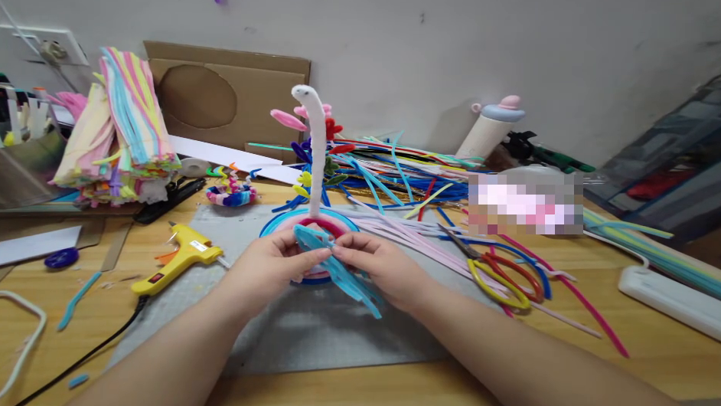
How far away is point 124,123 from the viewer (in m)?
0.313

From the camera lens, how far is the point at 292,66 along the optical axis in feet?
1.315

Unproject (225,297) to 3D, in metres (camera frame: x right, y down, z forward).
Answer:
(-0.114, 0.104, 0.203)

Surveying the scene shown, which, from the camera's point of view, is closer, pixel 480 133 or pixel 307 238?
pixel 307 238

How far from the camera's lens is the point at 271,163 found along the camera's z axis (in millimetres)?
521

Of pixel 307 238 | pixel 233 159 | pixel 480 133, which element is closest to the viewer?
pixel 307 238

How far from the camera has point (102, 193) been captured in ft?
1.006

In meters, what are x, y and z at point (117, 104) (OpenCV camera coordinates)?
(-0.396, -0.210, 0.318)

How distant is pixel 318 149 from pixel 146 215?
0.337 m

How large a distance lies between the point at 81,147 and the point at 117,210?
0.148m

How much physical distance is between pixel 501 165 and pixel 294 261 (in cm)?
61.4

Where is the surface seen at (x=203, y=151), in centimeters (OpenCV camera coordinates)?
(-34.8, -14.8, 47.7)

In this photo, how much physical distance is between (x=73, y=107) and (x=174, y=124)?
161 mm

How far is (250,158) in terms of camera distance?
513 millimetres

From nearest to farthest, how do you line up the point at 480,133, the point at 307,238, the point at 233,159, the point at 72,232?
the point at 307,238 → the point at 72,232 → the point at 233,159 → the point at 480,133

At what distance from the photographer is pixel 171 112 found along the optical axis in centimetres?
43.3

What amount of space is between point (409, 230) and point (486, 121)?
389 millimetres

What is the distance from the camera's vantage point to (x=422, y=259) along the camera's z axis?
1.359 ft

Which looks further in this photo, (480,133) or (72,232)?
(480,133)

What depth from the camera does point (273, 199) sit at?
0.463 metres

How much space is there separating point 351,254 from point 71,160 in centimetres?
40.2

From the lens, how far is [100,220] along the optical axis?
0.357m
